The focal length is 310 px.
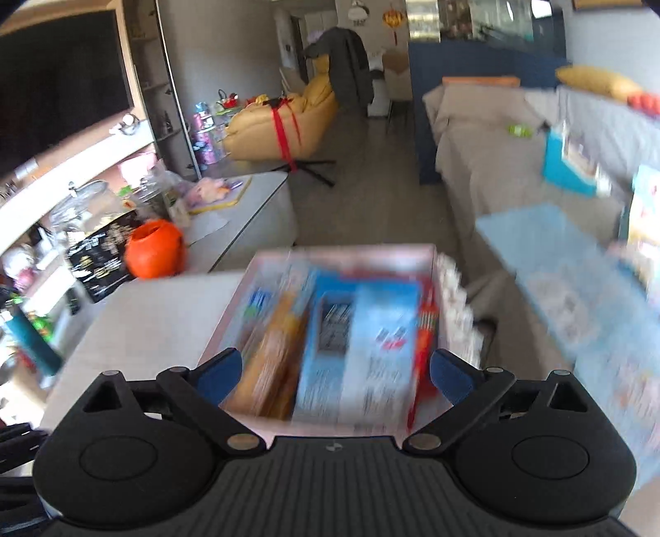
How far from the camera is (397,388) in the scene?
0.689 feet

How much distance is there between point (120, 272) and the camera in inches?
25.88

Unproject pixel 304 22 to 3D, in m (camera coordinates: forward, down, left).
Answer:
(4.208, -4.729, 0.549)

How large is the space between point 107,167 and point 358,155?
6.392ft

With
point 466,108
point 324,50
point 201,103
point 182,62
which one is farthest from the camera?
point 201,103

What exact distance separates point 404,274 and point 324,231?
4.092 feet

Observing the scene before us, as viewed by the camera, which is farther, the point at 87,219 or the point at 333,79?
the point at 333,79

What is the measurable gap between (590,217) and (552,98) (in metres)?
1.00

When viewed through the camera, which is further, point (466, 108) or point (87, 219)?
point (466, 108)

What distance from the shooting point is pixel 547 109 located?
3.468ft

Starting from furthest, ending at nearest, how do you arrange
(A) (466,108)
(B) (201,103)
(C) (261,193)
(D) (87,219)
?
1. (B) (201,103)
2. (A) (466,108)
3. (C) (261,193)
4. (D) (87,219)

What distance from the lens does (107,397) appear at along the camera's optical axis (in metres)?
0.07

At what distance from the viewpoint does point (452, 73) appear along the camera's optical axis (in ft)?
4.18

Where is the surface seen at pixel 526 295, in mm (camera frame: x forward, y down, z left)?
(429, 25, -311)

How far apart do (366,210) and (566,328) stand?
1.35 metres

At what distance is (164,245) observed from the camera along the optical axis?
594 millimetres

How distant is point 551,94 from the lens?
102.4 centimetres

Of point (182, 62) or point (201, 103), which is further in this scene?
point (201, 103)

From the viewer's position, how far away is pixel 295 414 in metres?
0.21

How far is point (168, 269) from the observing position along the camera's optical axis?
60.9 centimetres

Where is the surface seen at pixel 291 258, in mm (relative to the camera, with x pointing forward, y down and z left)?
(320, -22, 44)

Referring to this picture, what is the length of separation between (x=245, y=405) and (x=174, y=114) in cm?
285.4

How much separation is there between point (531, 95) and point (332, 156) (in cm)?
166.0
